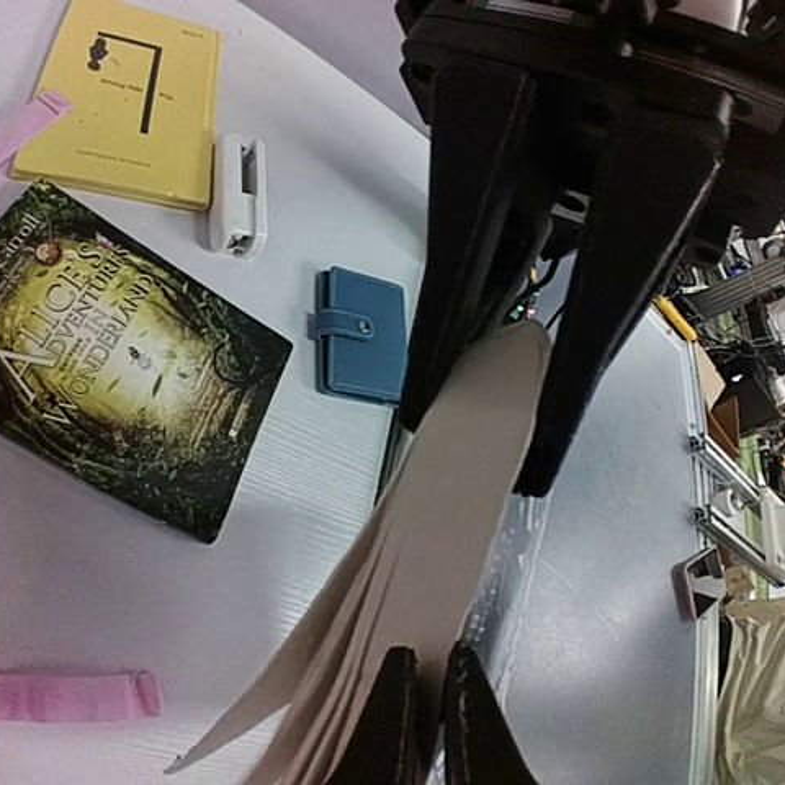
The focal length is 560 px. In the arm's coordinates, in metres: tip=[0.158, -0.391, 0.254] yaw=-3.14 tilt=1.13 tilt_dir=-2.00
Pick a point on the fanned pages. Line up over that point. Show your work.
Fanned pages: at (435, 507)
Where the gripper would land: (141, 644)
Offset right in the picture: about -0.004 m
Offset up in the picture: about 0.029 m
Picture right, in the arm's axes = (cos(yaw), sin(yaw)) = (cos(-3.14), sin(-3.14)) = (-1.000, -0.002)
Picture up, in the arm's axes = (-sin(yaw), cos(yaw)) = (0.002, -1.000)
Move = offset right * picture right + offset up * picture up = -0.004 * (-1.000, -0.002) + 0.029 * (0.002, -1.000) = (0.004, -0.029) m
Goal = tip + move = (0.158, -0.391) + (0.004, -0.029) = (0.162, -0.420) m
Length of the move = sqrt(0.004^2 + (-0.029)^2) = 0.029 m
Lined up to begin with (within 0.02 m)? 0.029 >= 0.02, so no
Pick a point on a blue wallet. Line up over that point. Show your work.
Blue wallet: at (362, 336)
Where the gripper would land: (141, 644)
Offset right in the picture: about 0.112 m
Offset up in the picture: about 0.237 m
Picture right, in the arm's axes = (cos(yaw), sin(yaw)) = (cos(-3.14), sin(-3.14)) = (-1.000, -0.002)
Picture up, in the arm's axes = (-sin(yaw), cos(yaw)) = (0.002, -1.000)
Move = offset right * picture right + offset up * picture up = 0.112 * (-1.000, -0.002) + 0.237 * (0.002, -1.000) = (-0.112, -0.237) m
Goal = tip + move = (0.158, -0.391) + (-0.112, -0.237) = (0.046, -0.628) m
Length of the move = sqrt((-0.112)^2 + (-0.237)^2) = 0.262 m
Lined up to begin with (within 0.02 m)? 0.262 >= 0.02, so no
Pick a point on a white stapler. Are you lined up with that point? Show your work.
White stapler: at (236, 193)
Where the gripper would land: (141, 644)
Offset right in the picture: about -0.015 m (measured in the arm's xy plane; from this camera angle, the point appears right of the landing spot)
Offset up in the picture: about 0.303 m
Picture right, in the arm's axes = (cos(yaw), sin(yaw)) = (cos(-3.14), sin(-3.14)) = (-1.000, -0.002)
Picture up, in the arm's axes = (-sin(yaw), cos(yaw)) = (0.002, -1.000)
Move = offset right * picture right + offset up * picture up = -0.015 * (-1.000, -0.002) + 0.303 * (0.002, -1.000) = (0.016, -0.303) m
Goal = tip + move = (0.158, -0.391) + (0.016, -0.303) = (0.174, -0.694) m
Length of the move = sqrt(0.016^2 + (-0.303)^2) = 0.303 m
Lined up (within 0.02 m)? 0.303 >= 0.02, so no
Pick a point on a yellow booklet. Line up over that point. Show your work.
Yellow booklet: at (125, 98)
Where the gripper would land: (141, 644)
Offset right in the picture: about -0.127 m
Offset up in the picture: about 0.356 m
Picture right, in the arm's axes = (cos(yaw), sin(yaw)) = (cos(-3.14), sin(-3.14)) = (-1.000, -0.002)
Picture up, in the arm's axes = (-sin(yaw), cos(yaw)) = (0.002, -1.000)
Move = offset right * picture right + offset up * picture up = -0.127 * (-1.000, -0.002) + 0.356 * (0.002, -1.000) = (0.128, -0.356) m
Goal = tip + move = (0.158, -0.391) + (0.128, -0.356) = (0.286, -0.747) m
Length of the move = sqrt(0.128^2 + (-0.356)^2) = 0.378 m
Lined up to begin with (within 0.02 m)? 0.378 >= 0.02, so no
